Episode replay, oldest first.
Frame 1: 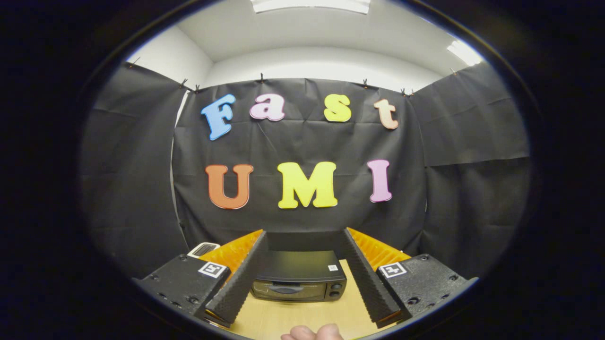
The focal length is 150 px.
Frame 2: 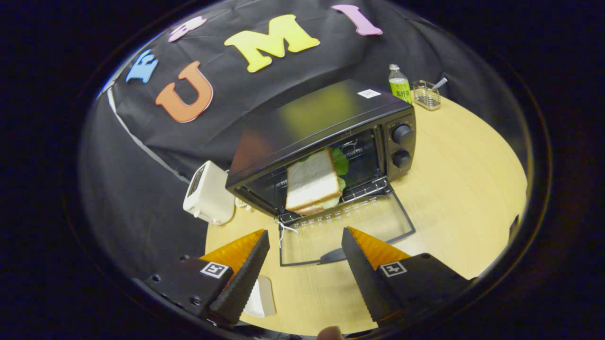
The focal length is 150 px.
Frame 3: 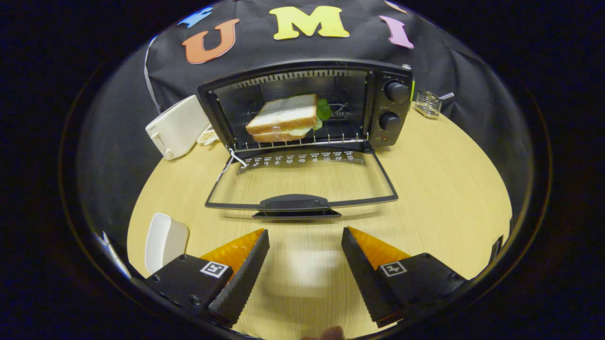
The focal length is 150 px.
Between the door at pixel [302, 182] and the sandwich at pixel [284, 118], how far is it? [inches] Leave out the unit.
4.7
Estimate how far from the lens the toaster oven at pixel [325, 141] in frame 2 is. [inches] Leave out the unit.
7.7
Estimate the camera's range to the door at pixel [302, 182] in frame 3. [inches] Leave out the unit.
9.9
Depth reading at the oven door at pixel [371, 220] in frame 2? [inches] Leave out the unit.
11.0
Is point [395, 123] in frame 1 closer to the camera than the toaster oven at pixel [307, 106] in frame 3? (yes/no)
No.
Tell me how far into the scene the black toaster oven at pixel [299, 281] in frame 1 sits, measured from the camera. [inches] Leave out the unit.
14.1
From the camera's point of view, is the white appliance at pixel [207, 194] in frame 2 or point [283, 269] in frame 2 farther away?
white appliance at pixel [207, 194] in frame 2
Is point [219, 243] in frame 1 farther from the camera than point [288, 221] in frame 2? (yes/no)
Yes.
